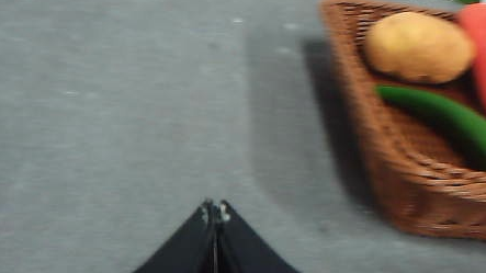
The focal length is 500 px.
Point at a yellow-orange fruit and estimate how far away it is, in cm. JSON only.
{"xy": [418, 46], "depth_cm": 43.6}
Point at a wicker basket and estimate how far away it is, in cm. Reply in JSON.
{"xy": [395, 172], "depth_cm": 27.2}
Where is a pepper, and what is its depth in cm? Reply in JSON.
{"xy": [463, 129], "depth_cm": 36.2}
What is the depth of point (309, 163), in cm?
35.8
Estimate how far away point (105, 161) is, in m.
0.326
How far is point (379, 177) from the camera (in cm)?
30.8
